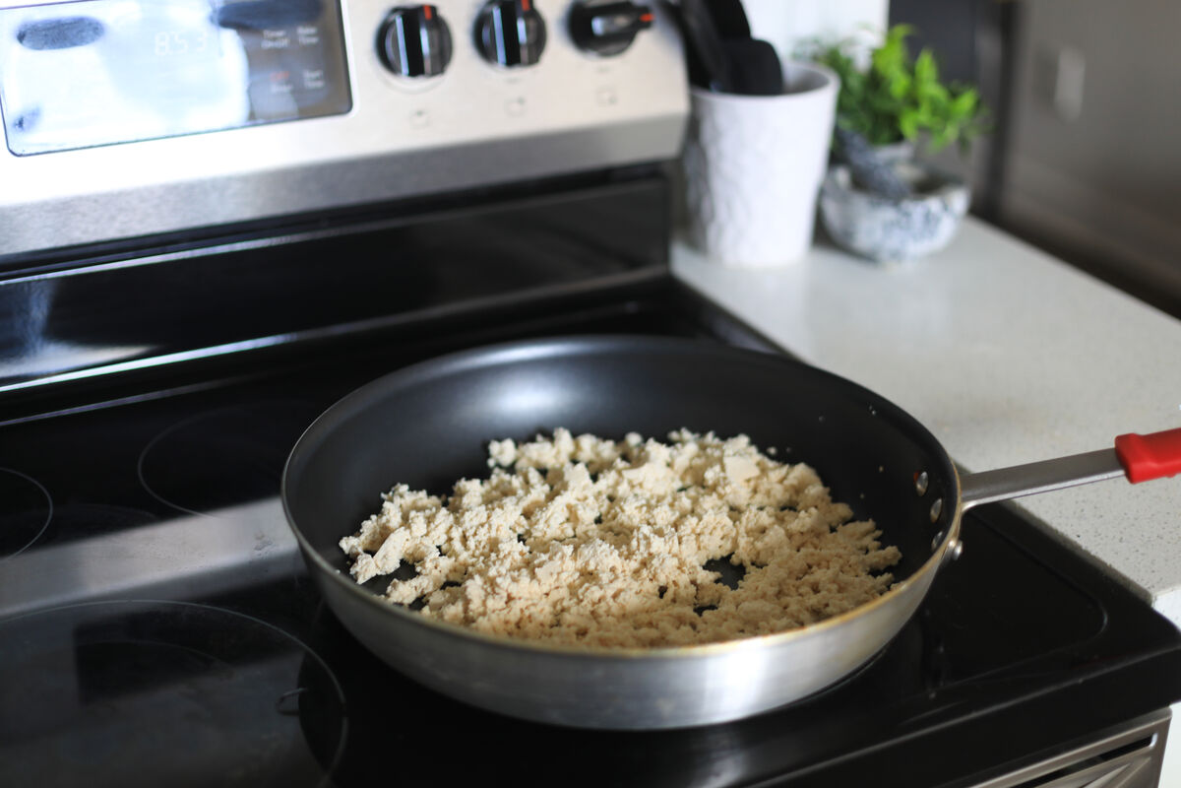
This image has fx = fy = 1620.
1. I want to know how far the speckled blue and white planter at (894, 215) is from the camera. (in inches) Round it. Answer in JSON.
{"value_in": 38}
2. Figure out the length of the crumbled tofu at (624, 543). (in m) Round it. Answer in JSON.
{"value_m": 0.26}
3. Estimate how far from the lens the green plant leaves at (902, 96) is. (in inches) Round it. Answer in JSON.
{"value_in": 40}
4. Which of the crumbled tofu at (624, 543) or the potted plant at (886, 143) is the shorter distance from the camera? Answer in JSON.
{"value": "crumbled tofu"}
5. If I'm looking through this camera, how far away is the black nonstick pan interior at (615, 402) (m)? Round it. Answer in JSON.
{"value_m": 0.86}
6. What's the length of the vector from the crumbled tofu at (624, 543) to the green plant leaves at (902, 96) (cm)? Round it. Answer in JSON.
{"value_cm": 41}
